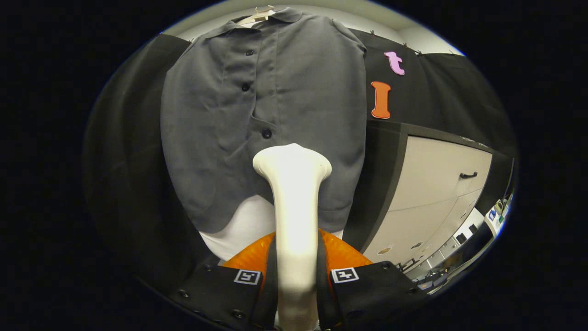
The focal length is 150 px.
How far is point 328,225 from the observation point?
0.957 feet

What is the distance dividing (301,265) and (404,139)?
0.223 metres

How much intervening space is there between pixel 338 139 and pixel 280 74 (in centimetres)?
16.7

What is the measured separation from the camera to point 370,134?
9.82 inches

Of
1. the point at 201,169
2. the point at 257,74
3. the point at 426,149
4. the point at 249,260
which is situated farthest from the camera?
the point at 201,169

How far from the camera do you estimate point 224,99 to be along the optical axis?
0.717 ft

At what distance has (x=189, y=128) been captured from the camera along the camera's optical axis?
0.220 meters

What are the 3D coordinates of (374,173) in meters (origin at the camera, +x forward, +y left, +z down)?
(0.250, -0.139, 0.004)

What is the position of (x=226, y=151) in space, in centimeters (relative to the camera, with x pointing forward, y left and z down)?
(24.1, 12.6, -4.0)

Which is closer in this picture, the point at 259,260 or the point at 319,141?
the point at 259,260

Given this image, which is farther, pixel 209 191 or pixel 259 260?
pixel 209 191

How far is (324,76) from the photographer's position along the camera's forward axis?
208mm

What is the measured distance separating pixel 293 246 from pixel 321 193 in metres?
0.175

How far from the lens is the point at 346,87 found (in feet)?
0.676

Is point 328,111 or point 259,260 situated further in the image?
point 328,111

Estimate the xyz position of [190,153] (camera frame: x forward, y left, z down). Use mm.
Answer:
(230, 204, -39)

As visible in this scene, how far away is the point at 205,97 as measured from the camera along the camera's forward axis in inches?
8.33

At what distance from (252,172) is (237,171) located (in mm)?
28

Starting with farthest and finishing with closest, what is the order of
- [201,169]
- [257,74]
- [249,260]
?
[201,169] > [257,74] > [249,260]

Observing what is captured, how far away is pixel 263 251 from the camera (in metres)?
0.100

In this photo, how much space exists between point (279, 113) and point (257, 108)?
37 mm

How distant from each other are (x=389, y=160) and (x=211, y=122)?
0.313m

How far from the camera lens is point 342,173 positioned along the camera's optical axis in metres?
0.257
